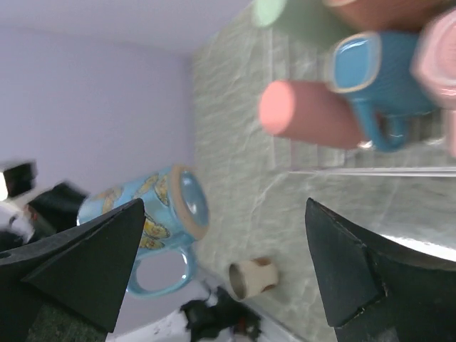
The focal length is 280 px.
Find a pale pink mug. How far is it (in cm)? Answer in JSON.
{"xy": [301, 110], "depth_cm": 28.5}
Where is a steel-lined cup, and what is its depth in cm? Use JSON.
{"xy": [255, 276], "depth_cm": 55.7}
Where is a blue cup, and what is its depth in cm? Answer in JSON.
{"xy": [368, 67], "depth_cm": 23.7}
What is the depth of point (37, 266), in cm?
6.9
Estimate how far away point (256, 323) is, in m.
0.65
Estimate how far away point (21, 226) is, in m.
0.35
